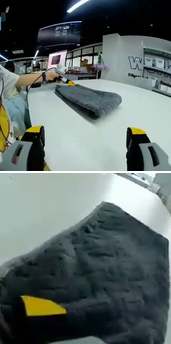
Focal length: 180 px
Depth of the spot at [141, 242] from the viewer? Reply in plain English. I'd estimate 32.3 cm.
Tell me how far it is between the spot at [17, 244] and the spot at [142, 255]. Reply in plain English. About 19.5 cm, straight-line.
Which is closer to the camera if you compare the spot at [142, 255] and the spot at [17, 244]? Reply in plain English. The spot at [17, 244] is closer.
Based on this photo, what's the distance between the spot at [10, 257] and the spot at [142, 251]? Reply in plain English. Around 20.8 cm.
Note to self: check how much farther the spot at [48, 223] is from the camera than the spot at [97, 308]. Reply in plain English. Estimated 16.3 cm.
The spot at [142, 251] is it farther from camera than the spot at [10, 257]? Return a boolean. True
